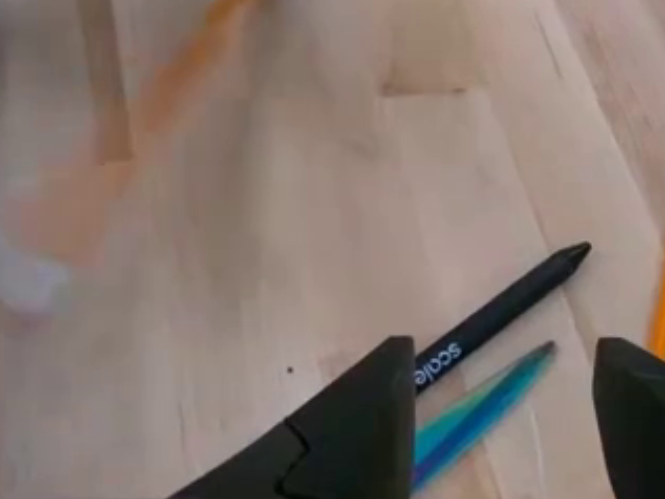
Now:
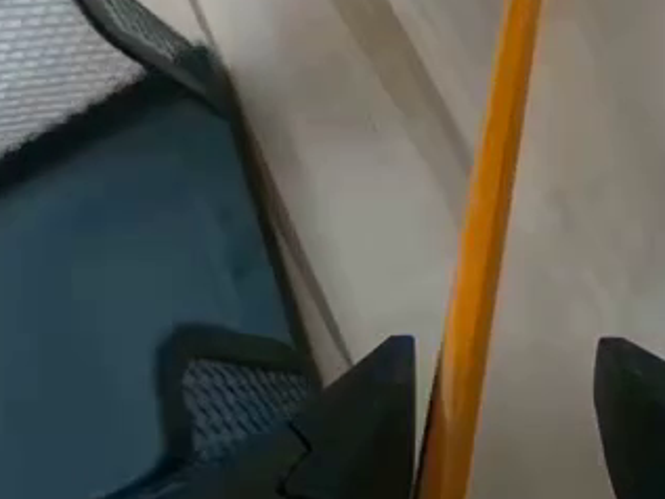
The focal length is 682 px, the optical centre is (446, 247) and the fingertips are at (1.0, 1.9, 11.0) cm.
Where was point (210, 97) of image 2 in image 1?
out of view
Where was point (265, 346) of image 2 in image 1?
out of view
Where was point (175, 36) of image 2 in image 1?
out of view
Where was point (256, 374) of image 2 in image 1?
out of view
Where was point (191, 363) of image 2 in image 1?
out of view
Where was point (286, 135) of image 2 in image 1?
[2, 56]
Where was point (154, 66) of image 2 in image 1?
out of view
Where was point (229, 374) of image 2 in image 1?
out of view
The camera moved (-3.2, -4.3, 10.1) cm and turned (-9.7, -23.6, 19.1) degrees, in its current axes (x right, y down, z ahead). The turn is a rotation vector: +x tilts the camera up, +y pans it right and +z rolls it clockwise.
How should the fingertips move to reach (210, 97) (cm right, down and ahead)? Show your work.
Same point in image 1: out of view, so can't triangulate
Estimated depth ≈ 15.6 cm
Right of the camera = (x - centre x) · depth / focal length = (210 - 446) · 15.6 / 682 = -5.4 cm
Down from the camera = (y - centre y) · depth / focal length = (97 - 247) · 15.6 / 682 = -3.4 cm
Offset = (right, down, depth) - fingertips = (-5.4, -3.4, 15.6) - (1.0, 1.9, 11.0) = (-6.4, -5.3, 4.6) cm
Between the fingers? no
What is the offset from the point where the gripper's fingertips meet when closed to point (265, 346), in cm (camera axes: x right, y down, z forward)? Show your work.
Same point in image 1: out of view, so can't triangulate
Estimated depth ≈ 12.5 cm
Right of the camera = (x - centre x) · depth / focal length = (265 - 446) · 12.5 / 682 = -3.3 cm
Down from the camera = (y - centre y) · depth / focal length = (346 - 247) · 12.5 / 682 = 1.8 cm
Offset = (right, down, depth) - fingertips = (-3.3, 1.8, 12.5) - (1.0, 1.9, 11.0) = (-4.3, -0.1, 1.5) cm
Between the fingers? maybe
